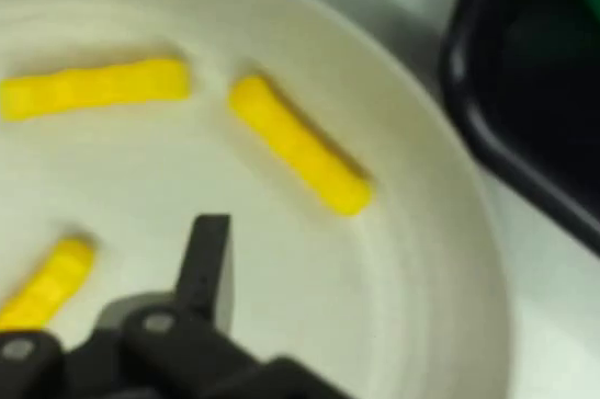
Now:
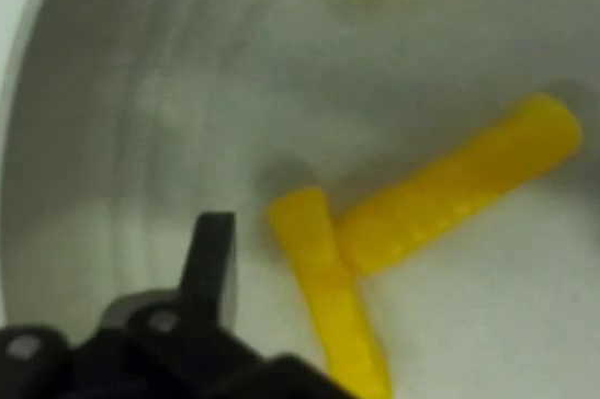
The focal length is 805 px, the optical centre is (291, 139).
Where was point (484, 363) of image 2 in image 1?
out of view
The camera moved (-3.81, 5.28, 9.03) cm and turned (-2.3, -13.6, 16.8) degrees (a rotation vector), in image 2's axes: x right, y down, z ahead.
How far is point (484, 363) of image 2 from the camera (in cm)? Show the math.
Same point in image 1: out of view, so can't triangulate
Estimated depth ≈ 17.7 cm
